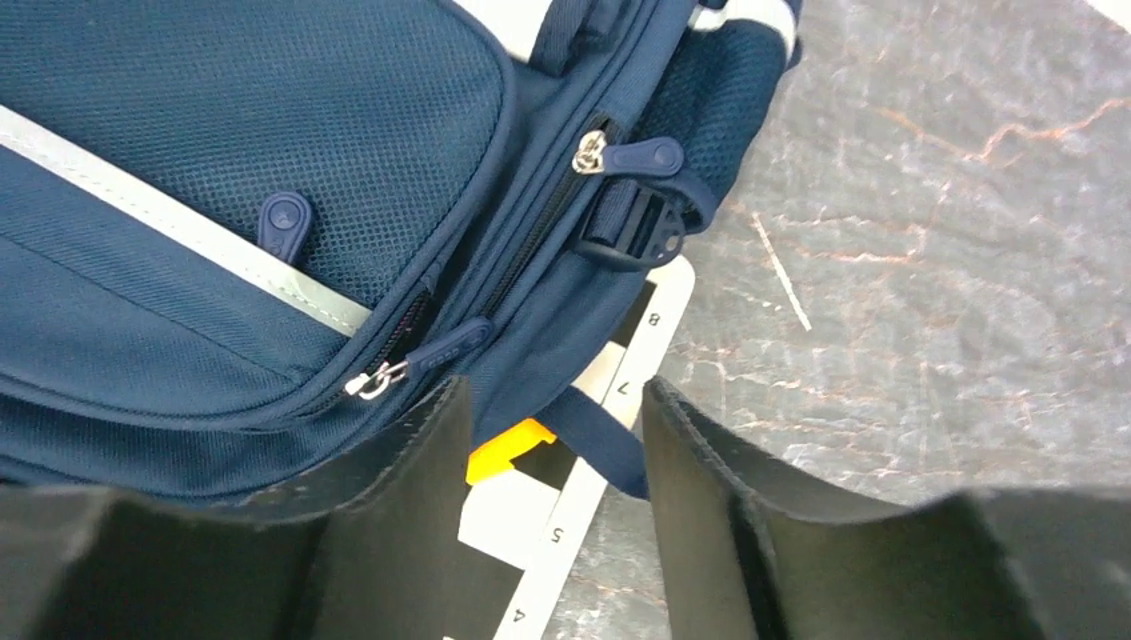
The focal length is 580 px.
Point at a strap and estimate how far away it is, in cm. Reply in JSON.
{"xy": [591, 432], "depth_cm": 24.1}
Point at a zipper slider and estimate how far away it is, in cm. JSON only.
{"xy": [430, 356], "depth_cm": 17.2}
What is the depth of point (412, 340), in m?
0.174
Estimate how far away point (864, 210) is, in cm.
33.1
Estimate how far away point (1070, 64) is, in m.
0.391
